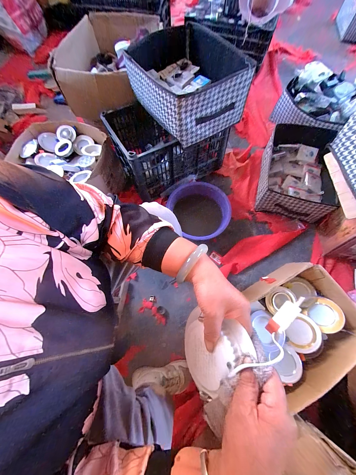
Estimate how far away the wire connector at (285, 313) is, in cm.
29.4
